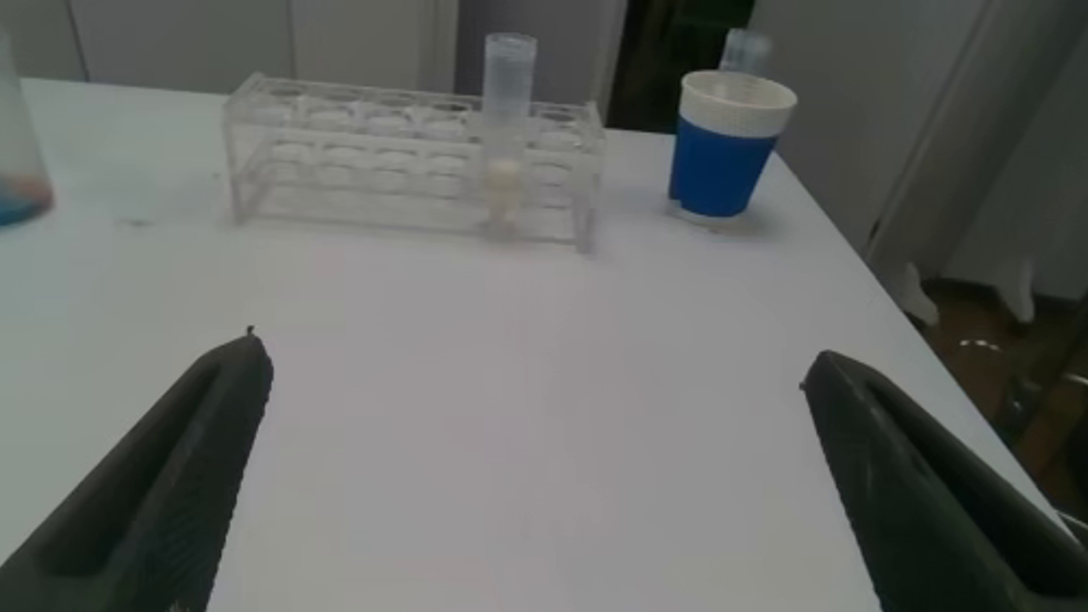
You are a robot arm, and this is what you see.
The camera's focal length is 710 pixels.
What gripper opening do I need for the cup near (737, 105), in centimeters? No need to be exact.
6 centimeters.
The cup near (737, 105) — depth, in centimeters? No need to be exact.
45 centimeters.
